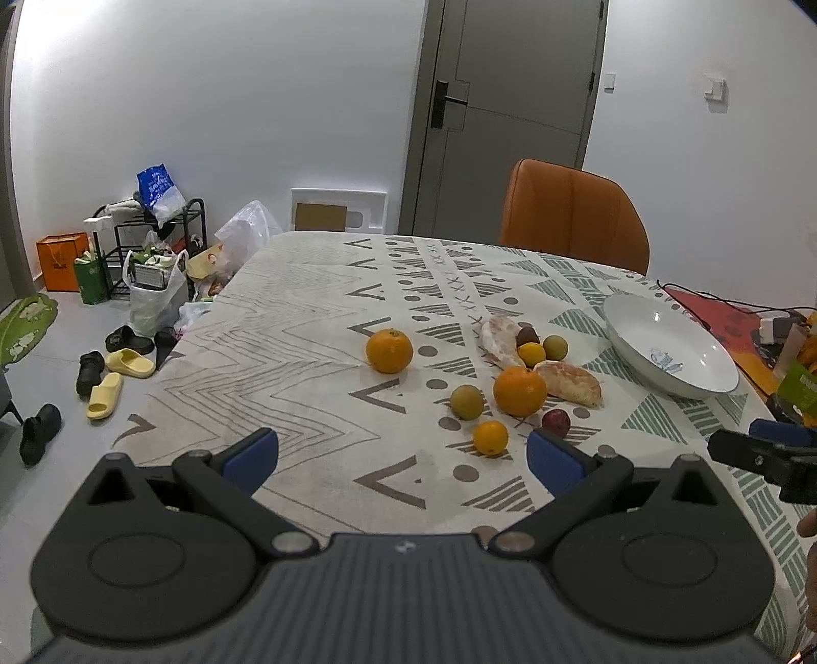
What's the grasp width for the small orange fruit at (389,351)? Roughly is fine.
approx. 40 millimetres
In terms of distance to the camera, which is greater: the white plate at (656,339) or the small orange fruit at (389,351)?
the white plate
